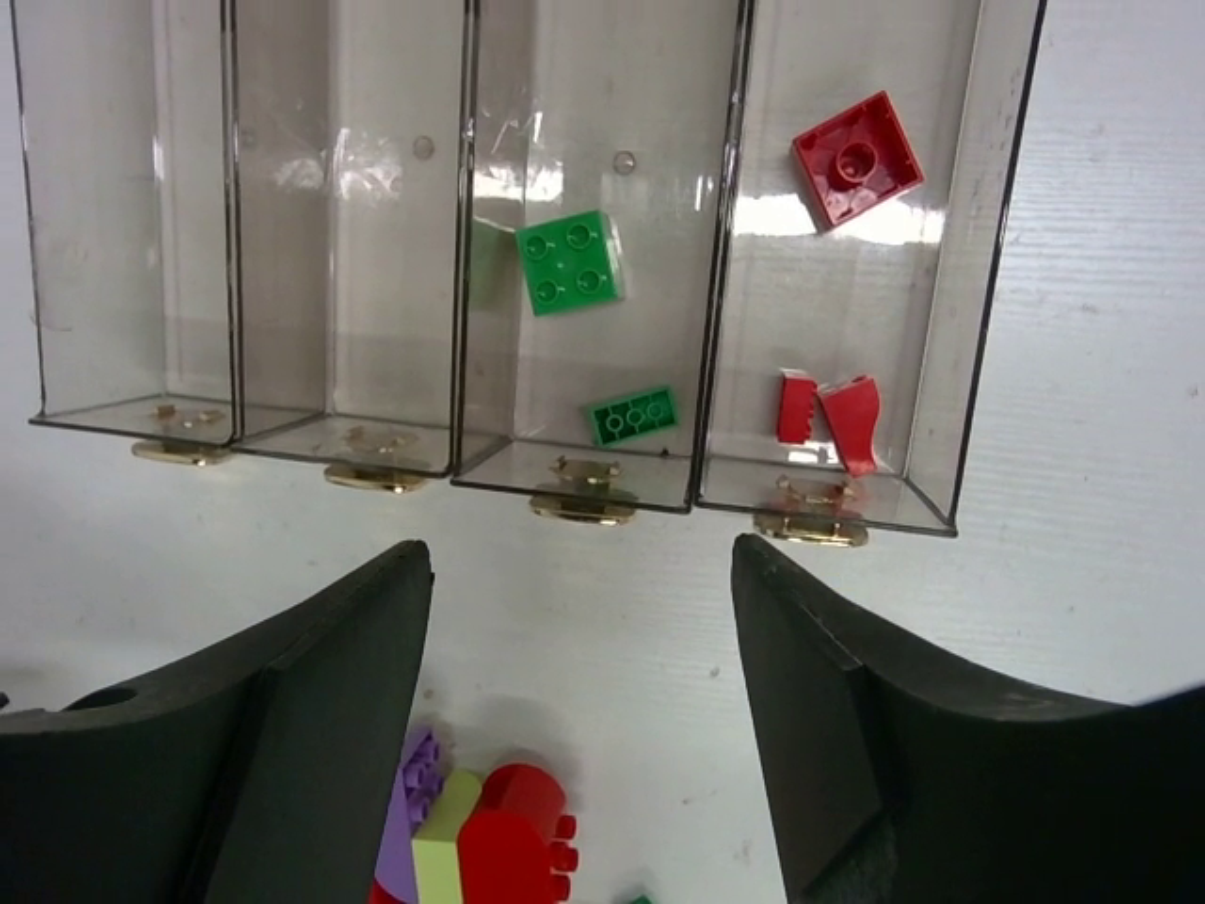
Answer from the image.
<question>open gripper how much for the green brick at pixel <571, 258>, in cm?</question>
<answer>3 cm.</answer>
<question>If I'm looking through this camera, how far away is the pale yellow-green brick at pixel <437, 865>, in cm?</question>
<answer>30 cm.</answer>
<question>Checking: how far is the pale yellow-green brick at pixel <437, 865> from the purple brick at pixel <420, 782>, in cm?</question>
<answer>3 cm.</answer>
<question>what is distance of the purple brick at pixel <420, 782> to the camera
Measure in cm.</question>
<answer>30 cm.</answer>
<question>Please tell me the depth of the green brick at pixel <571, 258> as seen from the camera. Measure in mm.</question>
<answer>265 mm.</answer>
